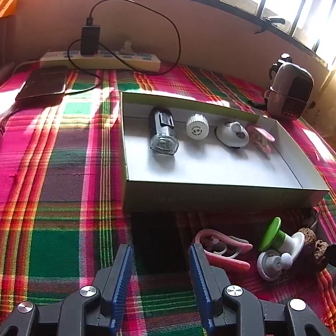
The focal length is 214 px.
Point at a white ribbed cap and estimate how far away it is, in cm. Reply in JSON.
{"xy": [197, 126], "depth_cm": 23.7}
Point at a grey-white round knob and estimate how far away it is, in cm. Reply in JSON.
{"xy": [232, 132], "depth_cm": 25.5}
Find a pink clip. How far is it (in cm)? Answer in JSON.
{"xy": [262, 134], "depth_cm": 26.4}
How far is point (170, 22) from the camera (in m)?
0.411
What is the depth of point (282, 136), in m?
0.280
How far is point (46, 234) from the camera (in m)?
0.140
